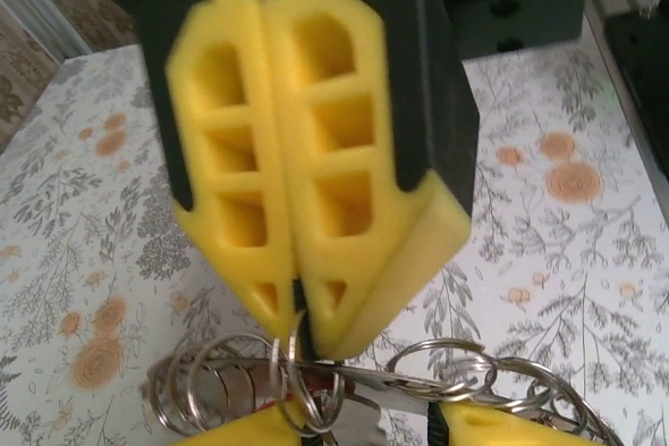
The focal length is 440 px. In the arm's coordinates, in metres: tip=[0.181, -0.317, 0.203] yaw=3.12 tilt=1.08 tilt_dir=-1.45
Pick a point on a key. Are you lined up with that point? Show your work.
Key: pixel (298, 383)
Spot straight below the gripper: (375, 417)
Error right in the image: about -0.008 m
Error up in the image: about 0.001 m
Image right, in the arm's axes = (cos(yaw), sin(yaw)) = (cos(3.12), sin(3.12)) = (-1.000, 0.022)
Image up, in the arm's axes = (-sin(yaw), cos(yaw)) = (-0.022, -1.000)
Move = error right * image right + error up * image up = -0.008 * (-1.000, 0.022) + 0.001 * (-0.022, -1.000) = (0.008, -0.001) m
Goal = tip + move = (0.181, -0.317) + (0.008, -0.001) = (0.189, -0.318) m
Length of the move = sqrt(0.008^2 + (-0.001)^2) = 0.008 m
Lined up (within 0.02 m)? 0.008 < 0.02, so yes
